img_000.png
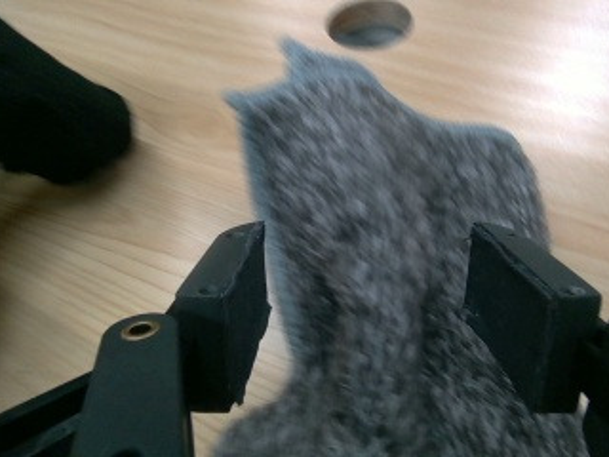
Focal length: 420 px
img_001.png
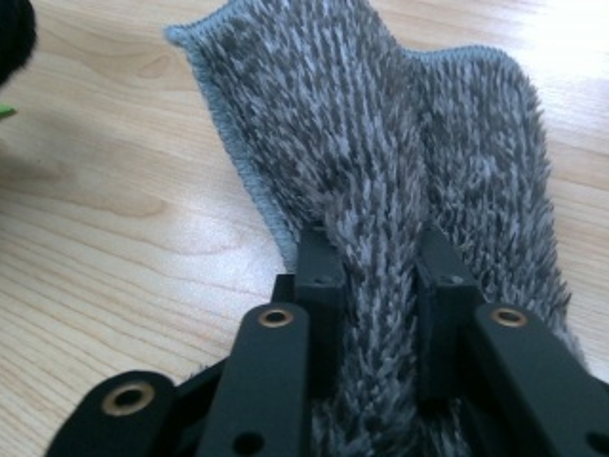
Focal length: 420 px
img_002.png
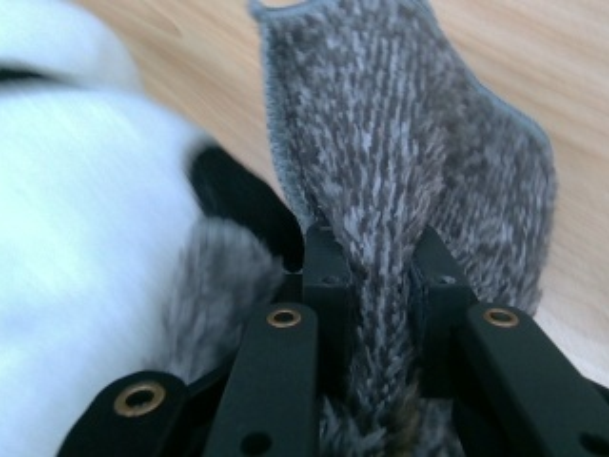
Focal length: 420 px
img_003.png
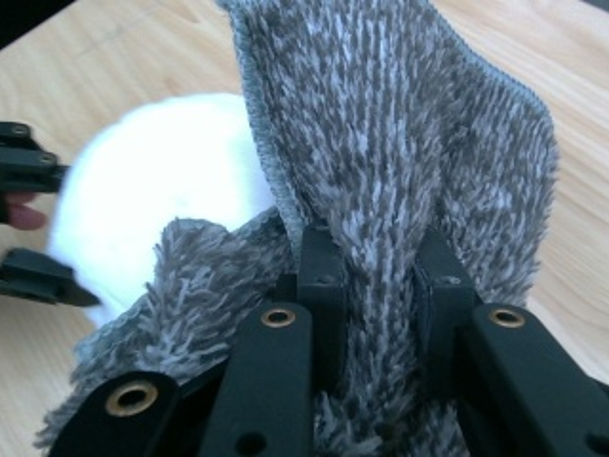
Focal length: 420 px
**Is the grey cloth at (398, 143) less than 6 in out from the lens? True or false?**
true

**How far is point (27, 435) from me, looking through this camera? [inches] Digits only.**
9.3

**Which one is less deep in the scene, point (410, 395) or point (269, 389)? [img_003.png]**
point (269, 389)

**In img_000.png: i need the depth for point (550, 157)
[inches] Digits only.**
6.7

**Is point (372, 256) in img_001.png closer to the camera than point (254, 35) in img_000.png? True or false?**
true

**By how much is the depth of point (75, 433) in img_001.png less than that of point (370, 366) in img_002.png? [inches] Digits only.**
1.1

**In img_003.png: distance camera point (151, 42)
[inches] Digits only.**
14.0

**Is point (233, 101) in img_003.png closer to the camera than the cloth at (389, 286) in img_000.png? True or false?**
false

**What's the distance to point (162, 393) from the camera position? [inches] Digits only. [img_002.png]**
2.3

